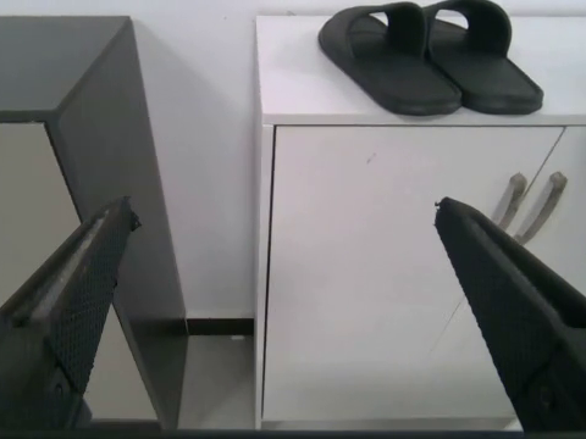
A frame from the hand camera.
[request] Distance of the white cabinet @ x=379, y=255 from the lens? No need to be exact.
[reply] ~0.35m
[request] how far between the spot at pixel x=441, y=371 and the spot at pixel x=553, y=85
No need to be exact.
[reply] ~0.33m
[request] please estimate depth for the spot at pixel x=28, y=192
No need to be exact.
[reply] ~0.28m
